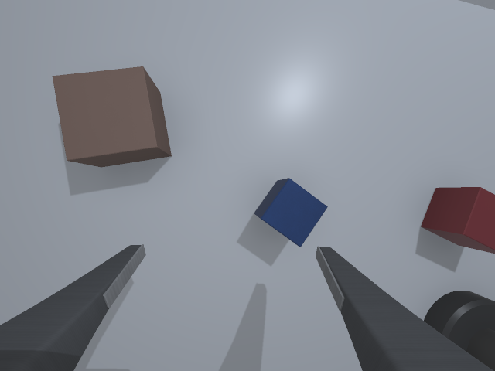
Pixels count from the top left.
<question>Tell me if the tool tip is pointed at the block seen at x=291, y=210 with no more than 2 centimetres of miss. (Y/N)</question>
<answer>N</answer>
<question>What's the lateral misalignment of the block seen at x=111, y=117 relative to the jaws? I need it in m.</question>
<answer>0.082 metres to the left</answer>
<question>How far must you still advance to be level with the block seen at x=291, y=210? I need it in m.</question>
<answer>0.033 metres</answer>
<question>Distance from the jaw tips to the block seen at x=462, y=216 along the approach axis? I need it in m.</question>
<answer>0.050 metres</answer>
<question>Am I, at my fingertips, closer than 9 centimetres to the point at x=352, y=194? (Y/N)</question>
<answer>N</answer>
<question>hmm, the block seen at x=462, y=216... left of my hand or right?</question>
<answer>Right</answer>
